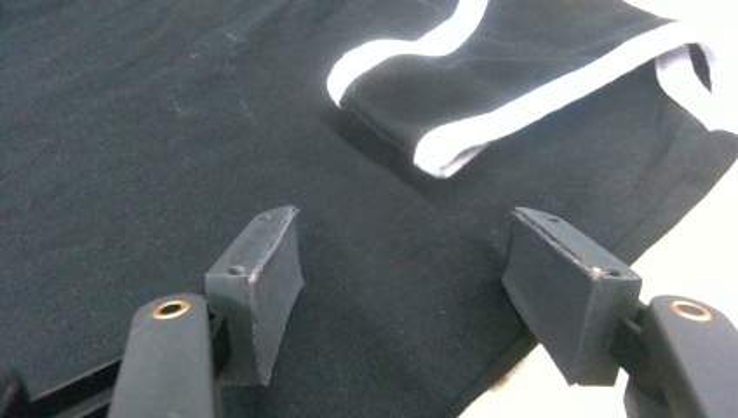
How far is the cloth near <176, 131> from where the picture was taken (cm)? Just the number.
=> 17.0
Could you check which is nearer to the camera, pixel <275, 211> or pixel <556, 289>?
=> pixel <556, 289>
Need depth of pixel <117, 126> from the camera. (Unit: cm) Just the number.
=> 17.3
depth from camera for pixel <150, 110>
(Unit: cm) Just the number.
=> 17.7
I want the depth gap: how far behind pixel <596, 310> is pixel <657, 270> (cm)? Just the number.
=> 3.9
does pixel <173, 173> sit further than 40 cm away from the lens
Answer yes or no.
=> No
Tell me how far it is between the cloth near <176, 131> and pixel <556, 289>. (Unit: cm) Just the number.
=> 16.4
